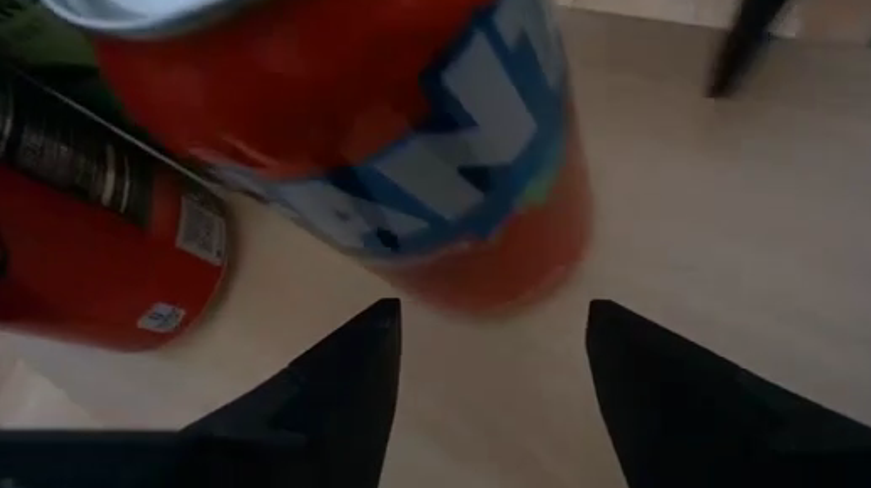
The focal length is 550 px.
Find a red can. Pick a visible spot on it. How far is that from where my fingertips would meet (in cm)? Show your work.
Where the fingertips would meet: pixel (498, 327), depth ≈ 11.0 cm
Red can: pixel (68, 236), depth ≈ 13.4 cm
Forward = object depth - fingertip depth = 13.4 - 11.0 = 2.4 cm
Right of the fingertips ≈ -10.4 cm
Down from the fingertips ≈ -1.8 cm
Distance = √(forward² + right² + down²) = √(2.4² + (-10.4)² + (-1.8)²) = 10.8 cm
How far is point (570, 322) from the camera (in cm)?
14.8
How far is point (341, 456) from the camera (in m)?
0.07
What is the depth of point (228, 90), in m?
0.07
